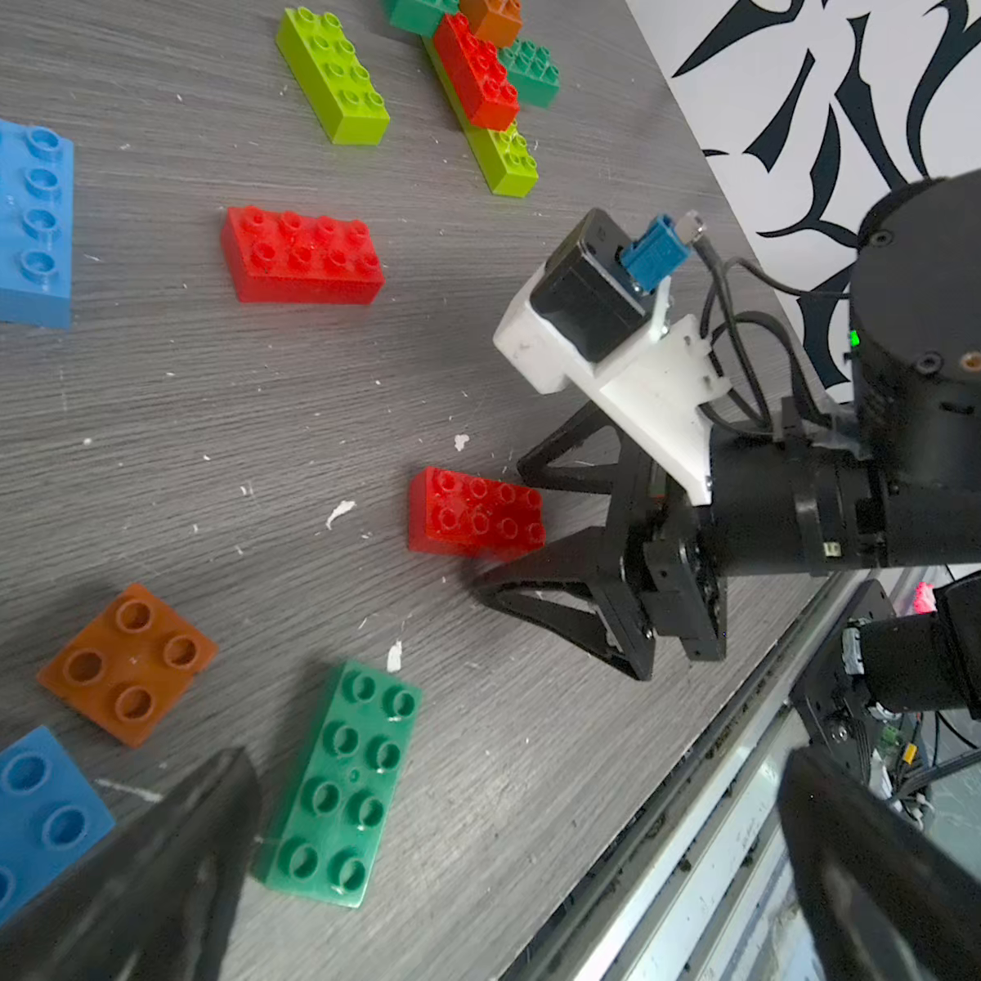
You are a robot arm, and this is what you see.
The green brick at [322, 839] — how much sideways and how much up or down to line up?
Options: 5.7 centimeters to the left, then 8.2 centimeters up | 5.7 centimeters to the right, then 8.2 centimeters down | 5.7 centimeters to the right, then 8.2 centimeters up | 5.7 centimeters to the left, then 8.2 centimeters down

5.7 centimeters to the left, then 8.2 centimeters down

Which is closer to the end-of-arm tool, the blue brick at [6, 216] or the orange square brick at [126, 669]?
Options: the blue brick | the orange square brick

the orange square brick

How far forward along the approach axis does the green brick at [322, 839] sit relative to the gripper's fingertips?
Options: 4.0 centimeters | 2.5 centimeters

4.0 centimeters

